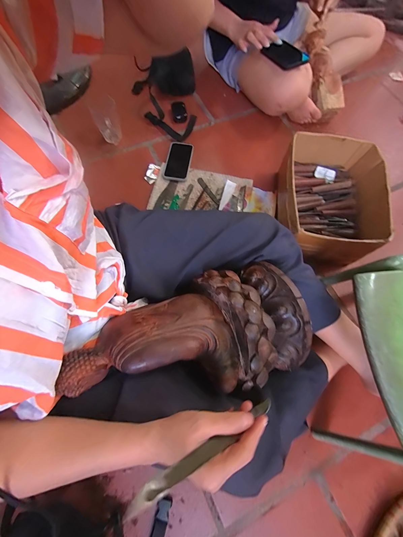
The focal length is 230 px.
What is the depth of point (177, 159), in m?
0.764
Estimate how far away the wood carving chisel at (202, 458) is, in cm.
24.0
